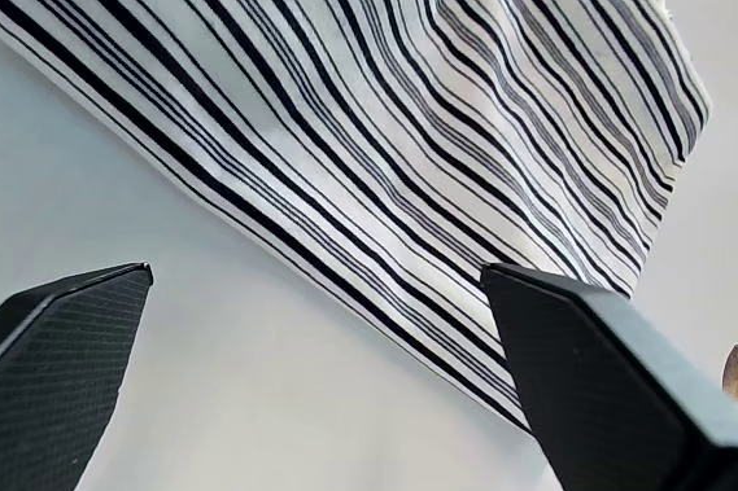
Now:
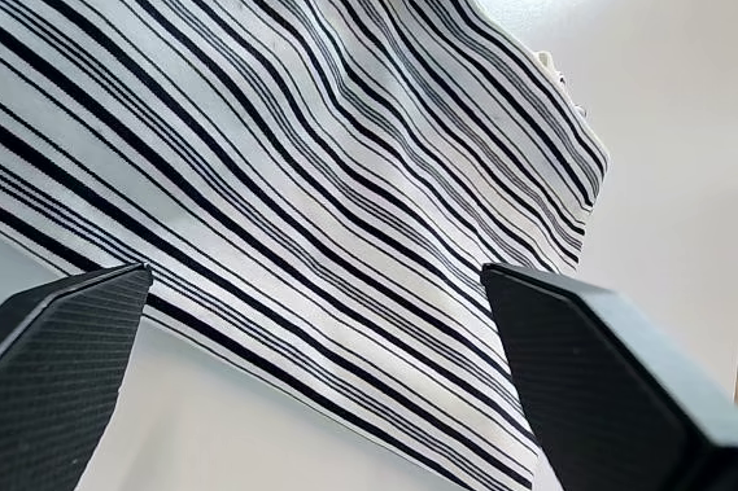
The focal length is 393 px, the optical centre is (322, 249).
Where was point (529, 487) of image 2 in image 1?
hidden
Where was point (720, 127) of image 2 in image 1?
out of view
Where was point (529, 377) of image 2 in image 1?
on the gripper
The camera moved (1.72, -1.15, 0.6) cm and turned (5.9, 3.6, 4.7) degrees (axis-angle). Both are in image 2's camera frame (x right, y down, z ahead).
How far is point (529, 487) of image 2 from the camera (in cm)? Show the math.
In image 1: hidden, so can't triangulate
Estimated depth ≈ 18.6 cm
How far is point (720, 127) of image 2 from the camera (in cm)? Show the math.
In image 1: out of view, so can't triangulate
Estimated depth ≈ 33.2 cm
